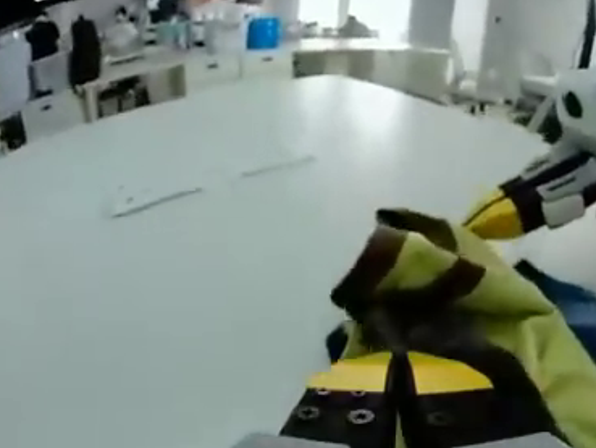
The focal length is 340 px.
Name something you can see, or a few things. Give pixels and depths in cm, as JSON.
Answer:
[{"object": "garment", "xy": [503, 324], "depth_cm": 17.5}, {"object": "white table", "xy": [109, 298], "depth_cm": 26.4}]

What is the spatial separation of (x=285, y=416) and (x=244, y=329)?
7.4cm

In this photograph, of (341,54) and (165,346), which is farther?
(341,54)

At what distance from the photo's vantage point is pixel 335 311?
24.3cm

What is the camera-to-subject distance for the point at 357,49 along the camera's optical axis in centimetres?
262.4

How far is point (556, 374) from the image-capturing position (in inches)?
5.36

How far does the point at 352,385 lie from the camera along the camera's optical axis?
0.092 metres

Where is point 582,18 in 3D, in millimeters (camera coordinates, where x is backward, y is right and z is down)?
(-2375, 3070, -2440)

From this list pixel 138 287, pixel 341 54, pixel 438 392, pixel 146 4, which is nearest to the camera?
pixel 438 392

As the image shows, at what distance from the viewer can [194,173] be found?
1.495 ft

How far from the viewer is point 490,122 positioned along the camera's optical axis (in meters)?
0.634

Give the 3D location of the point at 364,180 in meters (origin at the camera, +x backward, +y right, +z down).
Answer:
(-0.415, 0.081, -0.054)

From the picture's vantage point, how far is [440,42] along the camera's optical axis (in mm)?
3337

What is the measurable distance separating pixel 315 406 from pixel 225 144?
1.656ft

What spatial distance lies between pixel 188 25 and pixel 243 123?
5317 mm

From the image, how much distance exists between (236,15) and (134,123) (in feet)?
5.811

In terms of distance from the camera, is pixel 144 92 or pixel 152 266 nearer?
pixel 152 266

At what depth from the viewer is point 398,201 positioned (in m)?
0.369
